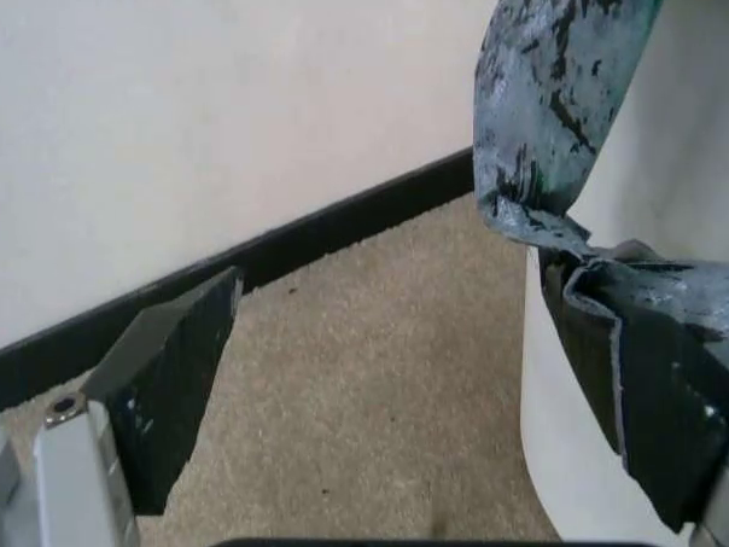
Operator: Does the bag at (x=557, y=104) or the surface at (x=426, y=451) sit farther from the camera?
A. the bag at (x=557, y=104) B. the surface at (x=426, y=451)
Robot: B.
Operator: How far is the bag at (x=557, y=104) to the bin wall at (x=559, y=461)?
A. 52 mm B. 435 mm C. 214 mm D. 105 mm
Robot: C.
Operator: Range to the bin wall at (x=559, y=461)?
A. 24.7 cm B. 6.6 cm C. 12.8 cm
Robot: A.
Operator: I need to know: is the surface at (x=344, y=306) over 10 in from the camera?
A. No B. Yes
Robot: B.
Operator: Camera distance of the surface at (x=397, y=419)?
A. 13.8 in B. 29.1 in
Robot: A.
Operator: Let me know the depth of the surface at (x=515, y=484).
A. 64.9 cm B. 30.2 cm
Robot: B.
